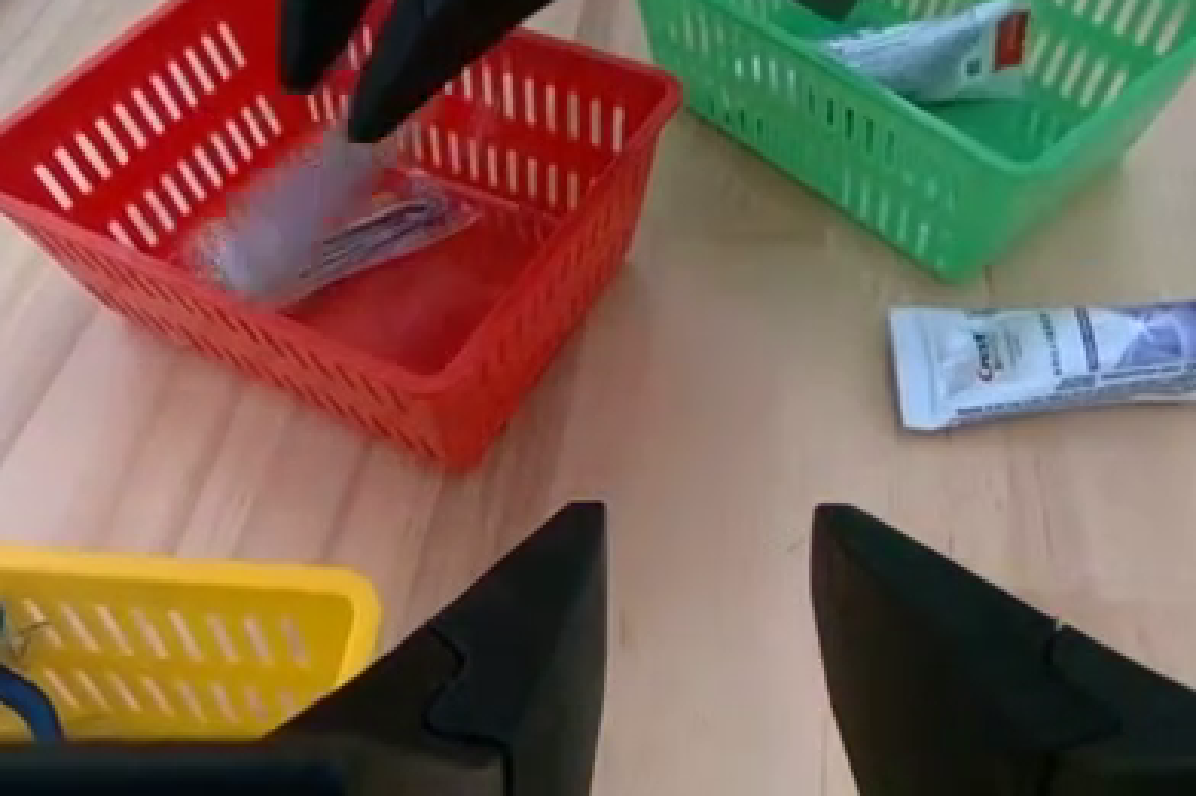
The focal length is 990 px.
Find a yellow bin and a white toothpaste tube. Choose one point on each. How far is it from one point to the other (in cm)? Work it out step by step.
Yellow bin: pixel (178, 648), depth ≈ 18.5 cm
White toothpaste tube: pixel (993, 364), depth ≈ 25.1 cm
Offset across the image ≈ 18.6 cm
Depth offset = 25.1 - 18.5 = 6.6 cm
Straight-line distance = √(offset across the image² + depth offset²) = √(18.6² + 6.6²) = 19.7 cm
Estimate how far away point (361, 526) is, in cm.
24.1
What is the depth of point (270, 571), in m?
0.171
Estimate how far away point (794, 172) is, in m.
0.304
